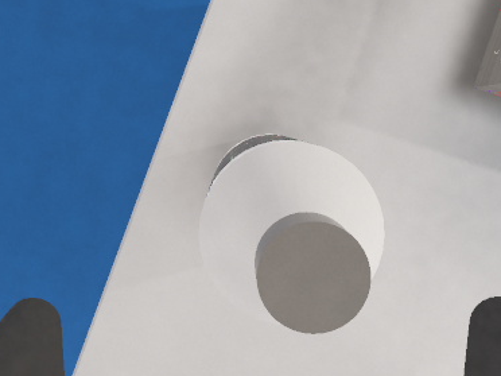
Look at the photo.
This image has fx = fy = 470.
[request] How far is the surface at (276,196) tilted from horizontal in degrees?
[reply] ~57 degrees
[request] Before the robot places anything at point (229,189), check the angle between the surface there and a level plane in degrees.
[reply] ~57 degrees
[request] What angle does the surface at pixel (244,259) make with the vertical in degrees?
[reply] ~33 degrees
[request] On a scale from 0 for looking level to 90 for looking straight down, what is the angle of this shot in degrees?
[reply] ~82 degrees
